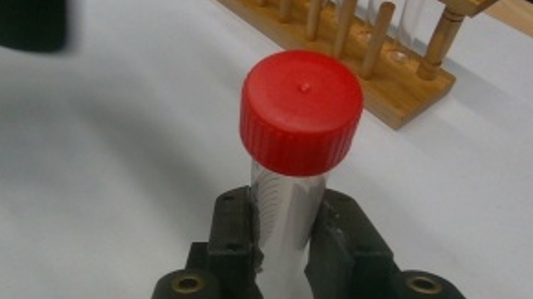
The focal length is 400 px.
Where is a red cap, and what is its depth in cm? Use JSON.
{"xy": [301, 94], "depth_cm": 5.9}
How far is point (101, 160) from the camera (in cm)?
26.9
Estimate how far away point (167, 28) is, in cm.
35.3
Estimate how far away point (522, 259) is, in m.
0.235
